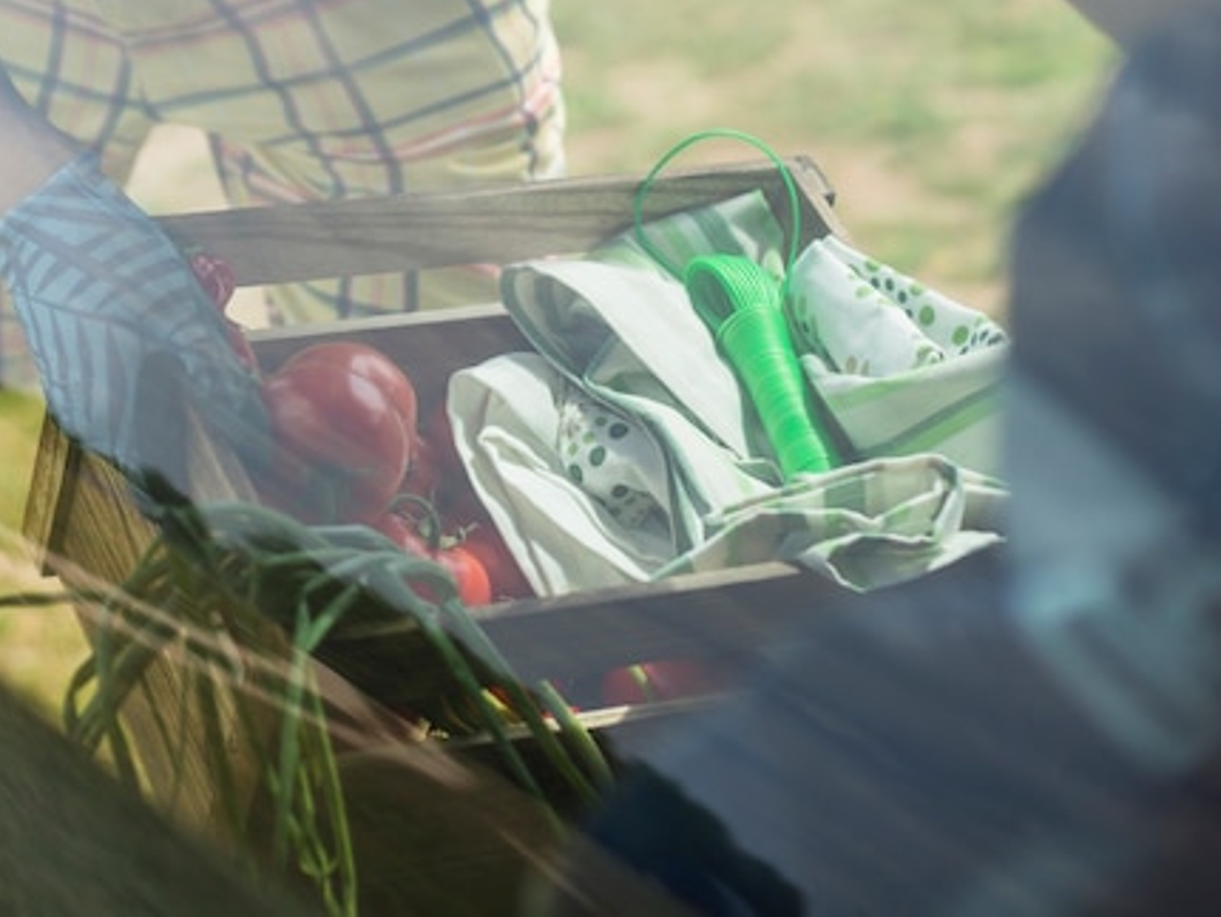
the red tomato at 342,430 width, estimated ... 0.3 feet
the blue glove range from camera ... 6.1 feet
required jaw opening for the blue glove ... 0.3 feet
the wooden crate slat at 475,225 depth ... 6.0 feet
